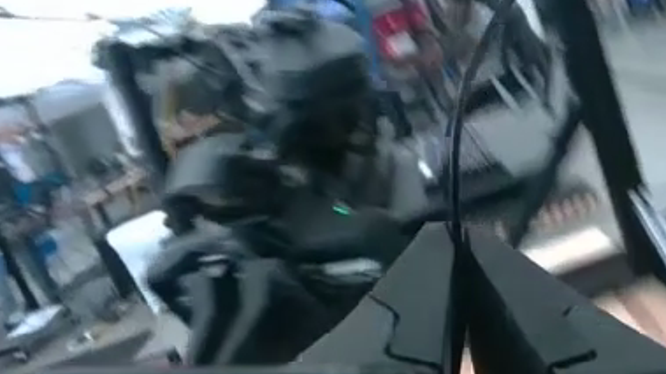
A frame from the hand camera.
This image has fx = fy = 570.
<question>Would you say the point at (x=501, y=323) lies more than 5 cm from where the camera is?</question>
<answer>yes</answer>
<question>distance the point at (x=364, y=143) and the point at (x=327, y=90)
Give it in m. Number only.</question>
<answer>0.052</answer>
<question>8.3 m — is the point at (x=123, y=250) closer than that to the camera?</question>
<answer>yes</answer>
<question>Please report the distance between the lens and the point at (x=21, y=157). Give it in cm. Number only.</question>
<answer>472.7</answer>
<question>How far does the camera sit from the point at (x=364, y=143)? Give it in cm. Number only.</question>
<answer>37.3</answer>
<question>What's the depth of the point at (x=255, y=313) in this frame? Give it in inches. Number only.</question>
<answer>11.7</answer>
